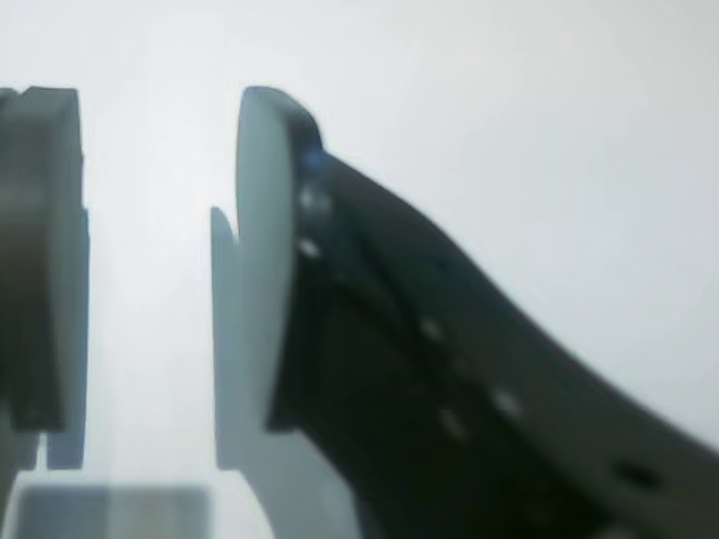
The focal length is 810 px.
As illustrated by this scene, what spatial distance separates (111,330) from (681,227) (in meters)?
0.120

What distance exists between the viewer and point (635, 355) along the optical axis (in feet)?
0.581

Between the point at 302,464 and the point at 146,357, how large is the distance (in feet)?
0.116

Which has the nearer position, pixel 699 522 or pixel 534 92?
pixel 699 522

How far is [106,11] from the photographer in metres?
0.159

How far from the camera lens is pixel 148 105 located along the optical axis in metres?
0.159

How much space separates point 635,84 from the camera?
187mm

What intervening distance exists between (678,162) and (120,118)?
0.390 ft

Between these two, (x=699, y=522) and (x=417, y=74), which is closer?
(x=699, y=522)

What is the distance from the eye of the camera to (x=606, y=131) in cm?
18.4

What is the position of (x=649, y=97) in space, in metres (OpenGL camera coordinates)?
(0.061, 0.038, -0.188)

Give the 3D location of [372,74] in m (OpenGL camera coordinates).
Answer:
(0.002, 0.042, -0.172)

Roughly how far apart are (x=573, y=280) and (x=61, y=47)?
4.54 inches

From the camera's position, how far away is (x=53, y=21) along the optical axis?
156mm

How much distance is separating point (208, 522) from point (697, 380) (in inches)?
3.98

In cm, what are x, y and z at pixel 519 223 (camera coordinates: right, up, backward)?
(3.2, 1.0, -17.6)

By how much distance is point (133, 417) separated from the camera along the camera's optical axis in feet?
0.491

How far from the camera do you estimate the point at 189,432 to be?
5.98 inches

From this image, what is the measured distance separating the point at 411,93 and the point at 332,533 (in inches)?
3.51

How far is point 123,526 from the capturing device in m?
0.147
